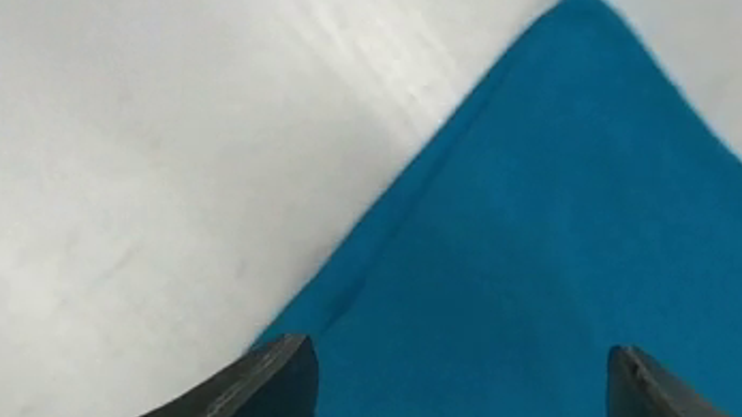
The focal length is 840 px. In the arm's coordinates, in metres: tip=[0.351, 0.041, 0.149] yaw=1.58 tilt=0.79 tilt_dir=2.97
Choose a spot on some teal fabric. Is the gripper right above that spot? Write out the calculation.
Teal fabric: pixel (572, 219)
Spot straight below the gripper: (405, 271)
Error right in the picture ~ 0.057 m
Error up in the picture ~ 0.017 m
Picture right, in the arm's axes = (cos(yaw), sin(yaw)) = (cos(1.58), sin(1.58)) = (-0.009, 1.000)
Picture up, in the arm's axes = (-sin(yaw), cos(yaw)) = (-1.000, -0.009)
Move = error right * picture right + error up * picture up = 0.057 * (-0.009, 1.000) + 0.017 * (-1.000, -0.009) = (-0.018, 0.057) m
Target = tip + move = (0.351, 0.041) + (-0.018, 0.057) = (0.333, 0.098) m
Distance to move = sqrt((-0.018)**2 + 0.057**2) = 0.060 m
Lined up (within 0.02 m)? 0.060 >= 0.02, so no
